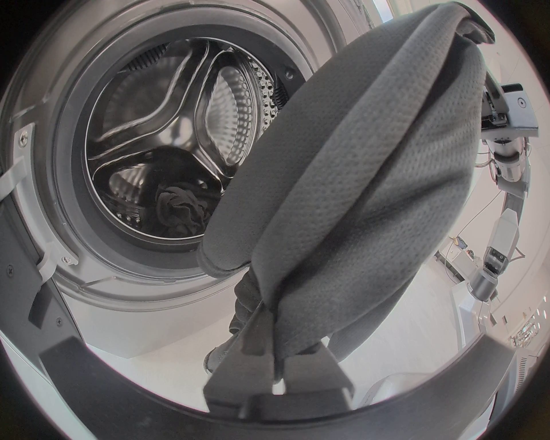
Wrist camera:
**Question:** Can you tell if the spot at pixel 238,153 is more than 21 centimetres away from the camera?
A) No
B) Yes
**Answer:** B

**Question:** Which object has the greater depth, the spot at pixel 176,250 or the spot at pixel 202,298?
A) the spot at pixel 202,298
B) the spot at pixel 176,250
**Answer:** A

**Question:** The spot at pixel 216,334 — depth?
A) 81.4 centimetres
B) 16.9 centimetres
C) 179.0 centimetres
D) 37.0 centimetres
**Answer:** D

